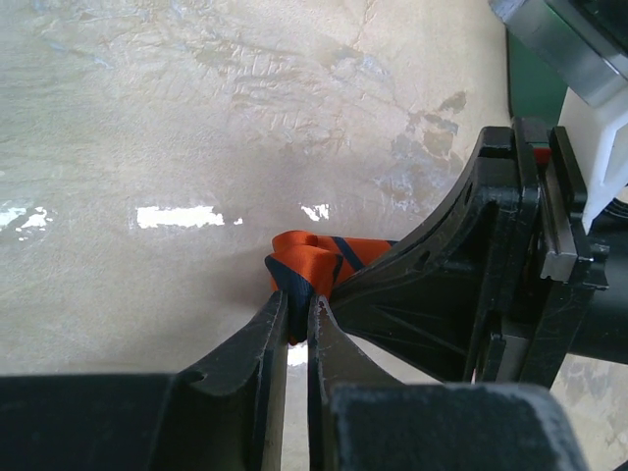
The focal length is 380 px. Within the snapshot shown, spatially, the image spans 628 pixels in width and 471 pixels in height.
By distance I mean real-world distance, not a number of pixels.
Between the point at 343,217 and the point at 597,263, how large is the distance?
0.481ft

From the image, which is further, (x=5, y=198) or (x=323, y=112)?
(x=323, y=112)

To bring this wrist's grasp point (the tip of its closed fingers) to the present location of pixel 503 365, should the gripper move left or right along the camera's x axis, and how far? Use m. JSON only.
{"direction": "right", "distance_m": 0.074}

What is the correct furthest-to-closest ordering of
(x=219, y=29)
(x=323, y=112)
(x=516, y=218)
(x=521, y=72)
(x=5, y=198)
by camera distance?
(x=521, y=72), (x=323, y=112), (x=219, y=29), (x=5, y=198), (x=516, y=218)

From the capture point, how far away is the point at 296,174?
0.716 ft

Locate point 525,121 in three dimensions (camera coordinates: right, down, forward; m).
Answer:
(0.077, -0.044, 0.142)

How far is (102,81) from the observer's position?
0.571 ft

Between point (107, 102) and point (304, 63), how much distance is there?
111mm

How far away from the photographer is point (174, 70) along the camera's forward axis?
0.623 ft

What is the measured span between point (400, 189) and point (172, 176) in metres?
0.14

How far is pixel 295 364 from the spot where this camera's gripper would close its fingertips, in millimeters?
75

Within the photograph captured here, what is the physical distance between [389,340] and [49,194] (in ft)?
0.54

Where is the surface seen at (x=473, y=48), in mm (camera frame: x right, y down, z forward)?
(122, -151, 301)

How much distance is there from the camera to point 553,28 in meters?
0.09

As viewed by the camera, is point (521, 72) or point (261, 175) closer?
point (261, 175)

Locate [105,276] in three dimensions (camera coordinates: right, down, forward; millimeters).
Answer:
(-96, 17, 169)

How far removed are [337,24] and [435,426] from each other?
25.7 cm

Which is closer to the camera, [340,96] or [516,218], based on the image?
[516,218]

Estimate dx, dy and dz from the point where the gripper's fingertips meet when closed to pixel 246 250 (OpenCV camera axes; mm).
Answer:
(-30, -18, 53)

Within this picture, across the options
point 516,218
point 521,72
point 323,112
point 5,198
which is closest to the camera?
point 516,218

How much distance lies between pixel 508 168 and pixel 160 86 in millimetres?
162

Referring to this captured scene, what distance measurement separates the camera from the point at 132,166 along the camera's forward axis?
0.582 ft

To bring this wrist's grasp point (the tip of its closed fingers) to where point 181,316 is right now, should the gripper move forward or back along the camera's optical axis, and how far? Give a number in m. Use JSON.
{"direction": "forward", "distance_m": 0.035}

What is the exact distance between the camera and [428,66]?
0.28m

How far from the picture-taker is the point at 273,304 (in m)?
0.13

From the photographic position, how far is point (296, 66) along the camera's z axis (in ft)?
0.73

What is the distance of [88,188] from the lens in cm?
16.8
